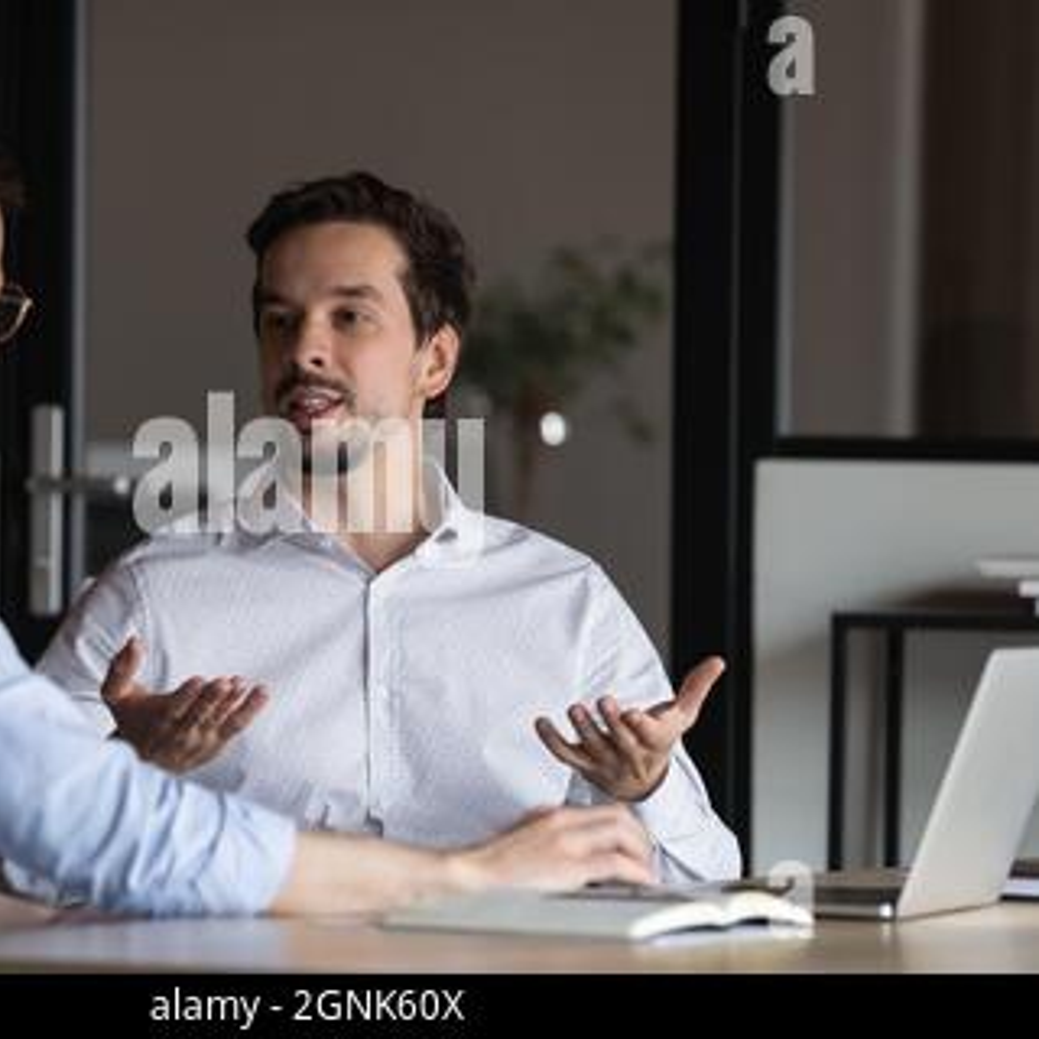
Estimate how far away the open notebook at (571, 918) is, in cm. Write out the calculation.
Edge pixels: (385, 915), (813, 915)
Actual size ≈ 31.7 cm
Apparent size = 813 - 385 = 428 px
Focal length ≈ 4260 px
Distance from the camera = focal length * actual size / apparent size = 4260 * 31.7 / 428 = 315.5 cm
